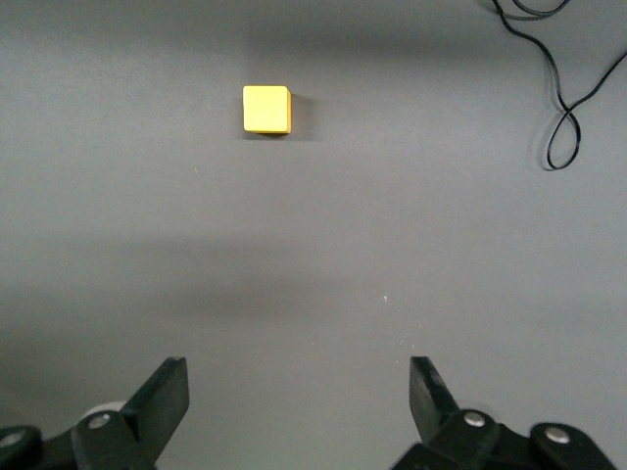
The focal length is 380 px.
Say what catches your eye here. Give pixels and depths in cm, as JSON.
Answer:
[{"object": "block", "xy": [267, 109], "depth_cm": 43.1}]

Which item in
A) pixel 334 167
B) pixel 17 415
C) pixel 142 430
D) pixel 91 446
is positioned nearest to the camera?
pixel 91 446

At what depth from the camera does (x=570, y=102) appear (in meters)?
0.470

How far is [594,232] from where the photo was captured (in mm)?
504

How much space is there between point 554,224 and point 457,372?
9.79 inches

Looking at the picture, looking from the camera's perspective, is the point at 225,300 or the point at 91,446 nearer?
the point at 91,446

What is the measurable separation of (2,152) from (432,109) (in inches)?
22.44

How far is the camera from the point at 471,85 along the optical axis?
0.469 metres

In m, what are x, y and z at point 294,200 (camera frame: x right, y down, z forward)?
(-0.029, -0.048, 0.507)

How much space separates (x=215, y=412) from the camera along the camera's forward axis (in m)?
0.582

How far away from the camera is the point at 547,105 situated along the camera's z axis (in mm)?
471

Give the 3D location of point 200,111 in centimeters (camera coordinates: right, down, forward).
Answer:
(-14.9, -16.1, 48.5)

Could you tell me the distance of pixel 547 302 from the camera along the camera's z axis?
52.8 cm

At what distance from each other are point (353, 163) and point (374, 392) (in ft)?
1.114

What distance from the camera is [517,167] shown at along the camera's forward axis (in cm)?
48.9

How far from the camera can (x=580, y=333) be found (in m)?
0.537

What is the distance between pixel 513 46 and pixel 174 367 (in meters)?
0.516

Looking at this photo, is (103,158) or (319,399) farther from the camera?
(319,399)
